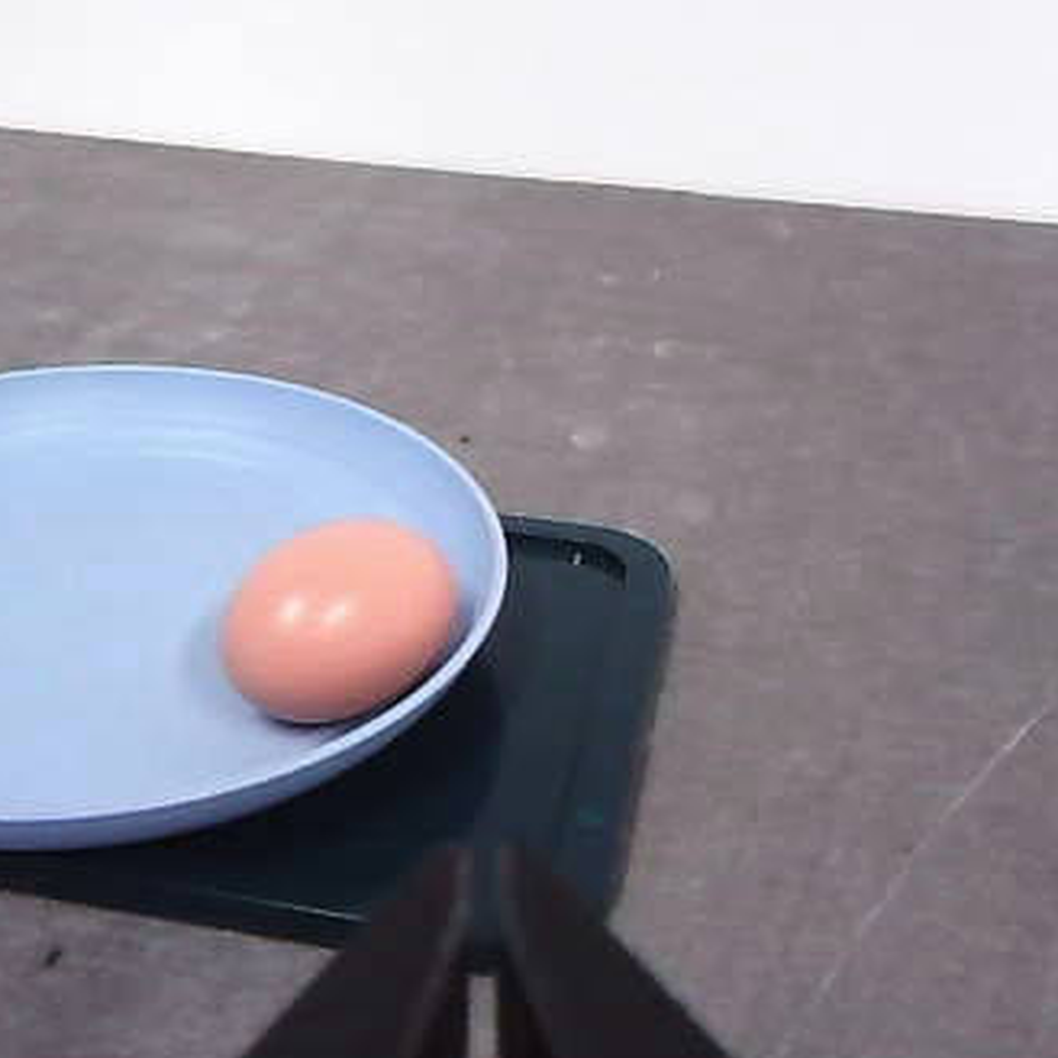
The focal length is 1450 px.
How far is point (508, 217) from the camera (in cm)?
67.6
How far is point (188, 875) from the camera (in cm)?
29.5
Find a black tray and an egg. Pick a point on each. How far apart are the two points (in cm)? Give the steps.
Black tray: pixel (524, 756), depth ~ 33.5 cm
Egg: pixel (343, 617), depth ~ 31.9 cm
Gap across the image ~ 5.2 cm
Depth gap = 33.5 - 31.9 = 1.6 cm
Straight-line distance = sqrt(gap across the image**2 + depth gap**2) = sqrt(5.2**2 + 1.6**2) = 5.4 cm
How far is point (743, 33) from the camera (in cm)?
67.7
